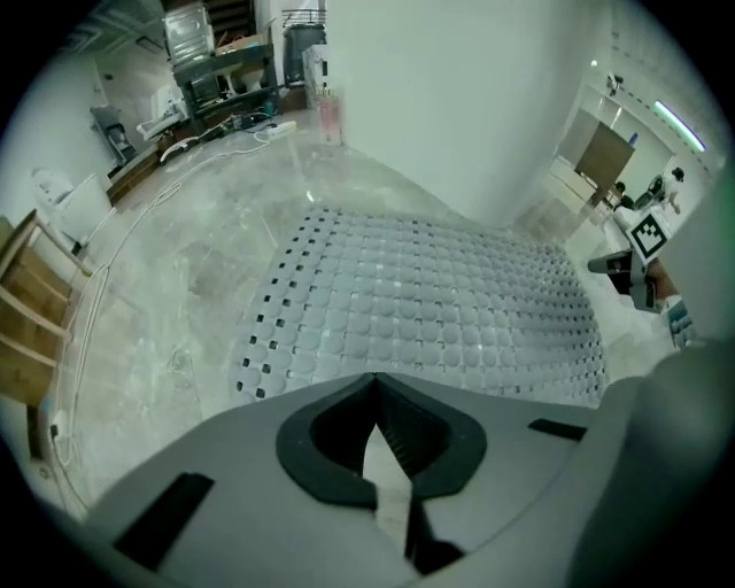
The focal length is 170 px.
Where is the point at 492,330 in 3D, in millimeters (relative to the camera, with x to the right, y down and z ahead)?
(172, 57, 213)

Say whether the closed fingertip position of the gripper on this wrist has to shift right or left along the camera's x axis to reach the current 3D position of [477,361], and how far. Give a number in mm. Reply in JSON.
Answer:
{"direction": "right", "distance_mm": 128}

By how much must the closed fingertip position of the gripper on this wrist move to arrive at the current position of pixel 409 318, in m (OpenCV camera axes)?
(0.042, -0.017, 0.107)

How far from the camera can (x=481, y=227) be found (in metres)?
0.33

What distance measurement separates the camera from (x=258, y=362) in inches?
6.95

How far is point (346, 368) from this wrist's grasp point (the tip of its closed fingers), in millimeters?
88

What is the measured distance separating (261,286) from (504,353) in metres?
0.36

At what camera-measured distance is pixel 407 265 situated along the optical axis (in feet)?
0.85

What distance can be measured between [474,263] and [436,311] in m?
0.13

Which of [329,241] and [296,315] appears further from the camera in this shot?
[329,241]

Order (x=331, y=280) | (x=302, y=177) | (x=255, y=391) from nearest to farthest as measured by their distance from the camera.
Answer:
1. (x=255, y=391)
2. (x=331, y=280)
3. (x=302, y=177)

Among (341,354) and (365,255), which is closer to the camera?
(341,354)

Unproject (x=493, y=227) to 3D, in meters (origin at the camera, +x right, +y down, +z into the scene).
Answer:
(0.280, -0.143, 0.336)

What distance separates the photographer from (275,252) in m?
0.26

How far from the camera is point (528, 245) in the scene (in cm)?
32.4

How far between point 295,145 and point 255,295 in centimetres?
72.4

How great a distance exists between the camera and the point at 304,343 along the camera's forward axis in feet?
0.63

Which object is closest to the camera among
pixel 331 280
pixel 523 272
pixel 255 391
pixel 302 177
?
pixel 255 391

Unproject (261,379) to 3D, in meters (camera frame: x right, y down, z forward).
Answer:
(-0.125, 0.103, 0.167)

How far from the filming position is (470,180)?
28.8 cm

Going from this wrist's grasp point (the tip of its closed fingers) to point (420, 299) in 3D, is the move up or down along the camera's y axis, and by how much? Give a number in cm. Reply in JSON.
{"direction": "up", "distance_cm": 4.1}

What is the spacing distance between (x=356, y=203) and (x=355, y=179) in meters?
0.12

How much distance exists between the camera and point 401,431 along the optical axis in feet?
0.25

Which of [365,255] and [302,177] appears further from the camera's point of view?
[302,177]

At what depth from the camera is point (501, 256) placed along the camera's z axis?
29.0cm

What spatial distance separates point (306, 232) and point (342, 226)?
0.215ft

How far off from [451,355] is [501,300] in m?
0.13
